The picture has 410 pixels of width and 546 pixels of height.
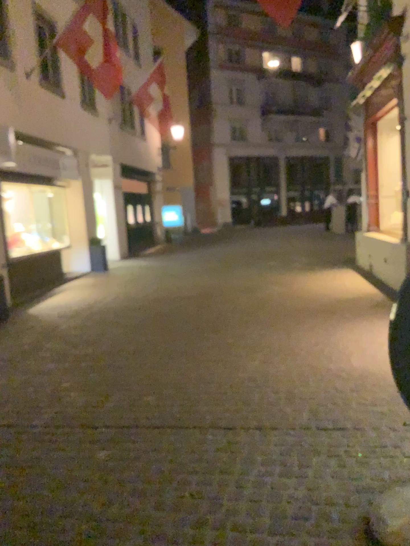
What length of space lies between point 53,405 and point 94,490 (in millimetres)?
1411

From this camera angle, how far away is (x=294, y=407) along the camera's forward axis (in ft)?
10.8

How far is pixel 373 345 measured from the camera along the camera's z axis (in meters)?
4.25

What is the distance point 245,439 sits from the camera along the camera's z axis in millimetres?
2930

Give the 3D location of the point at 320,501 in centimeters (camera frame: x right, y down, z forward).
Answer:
(57, 115, 227)

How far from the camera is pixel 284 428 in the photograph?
301 centimetres

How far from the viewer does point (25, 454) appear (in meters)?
3.10

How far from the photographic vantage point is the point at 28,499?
261cm

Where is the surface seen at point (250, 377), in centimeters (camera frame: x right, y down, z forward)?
(39, 94, 395)

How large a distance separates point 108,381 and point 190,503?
2029mm

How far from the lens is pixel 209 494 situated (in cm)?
242

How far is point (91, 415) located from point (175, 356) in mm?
1338

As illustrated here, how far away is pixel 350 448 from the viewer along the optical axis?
268 cm

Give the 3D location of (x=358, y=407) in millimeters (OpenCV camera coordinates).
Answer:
(1053, 957, 3158)

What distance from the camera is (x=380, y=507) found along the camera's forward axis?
2.12m

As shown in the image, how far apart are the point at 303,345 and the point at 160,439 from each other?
1976 mm
